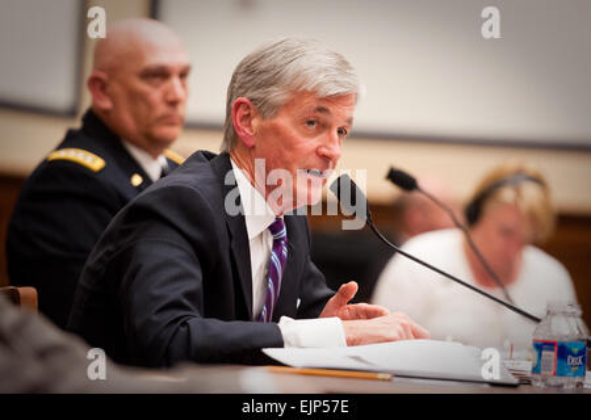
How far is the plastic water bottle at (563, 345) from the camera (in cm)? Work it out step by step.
Edges: (560, 302), (557, 388)
Real size ≈ 10.6 cm
Size in the image = sqrt((560 - 557)^2 + (388 - 302)^2) = 86 px
Focal length ≈ 3080 px
Depth = focal length * real size / size in the image = 3080 * 10.6 / 86 = 379.6 cm
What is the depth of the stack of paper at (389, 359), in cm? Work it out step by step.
Edges: (262, 349), (507, 369)
Real size ≈ 29.9 cm
Size in the image = sqrt((507 - 262)^2 + (369 - 349)^2) = 246 px
Depth = focal length * real size / size in the image = 3080 * 29.9 / 246 = 374.4 cm
